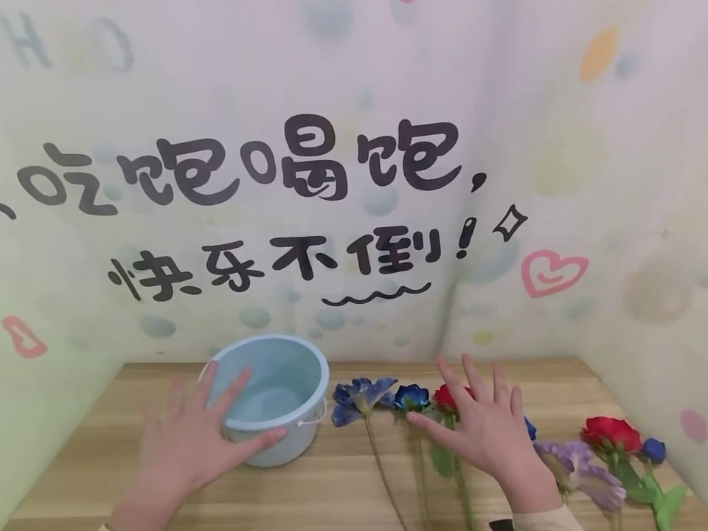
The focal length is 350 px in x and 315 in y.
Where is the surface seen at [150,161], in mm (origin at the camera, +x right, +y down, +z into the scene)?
(-275, -155, 477)

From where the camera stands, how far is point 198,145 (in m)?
0.478

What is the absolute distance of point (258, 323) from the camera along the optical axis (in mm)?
690

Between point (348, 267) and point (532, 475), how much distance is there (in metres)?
0.394

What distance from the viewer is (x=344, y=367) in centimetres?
77.6

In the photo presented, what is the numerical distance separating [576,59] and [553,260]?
1.179 feet

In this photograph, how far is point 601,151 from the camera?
55.1 centimetres

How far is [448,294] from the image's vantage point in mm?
673

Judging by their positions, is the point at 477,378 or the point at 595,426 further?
the point at 595,426

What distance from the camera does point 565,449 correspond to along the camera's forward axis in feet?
1.801

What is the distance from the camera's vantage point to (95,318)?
65.5 centimetres

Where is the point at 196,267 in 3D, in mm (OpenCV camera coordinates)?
(-263, 4, 588)

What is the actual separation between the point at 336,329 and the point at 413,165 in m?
0.390

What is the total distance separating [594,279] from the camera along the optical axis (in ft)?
2.183

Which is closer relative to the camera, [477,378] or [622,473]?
[477,378]

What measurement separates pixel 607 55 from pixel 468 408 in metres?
0.546

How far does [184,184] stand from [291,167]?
6.02 inches

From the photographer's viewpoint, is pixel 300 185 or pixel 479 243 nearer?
pixel 300 185

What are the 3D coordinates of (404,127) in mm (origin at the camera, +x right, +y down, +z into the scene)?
(68, -205, 473)

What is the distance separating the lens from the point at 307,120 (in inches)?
18.64

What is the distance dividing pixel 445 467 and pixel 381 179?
0.511m
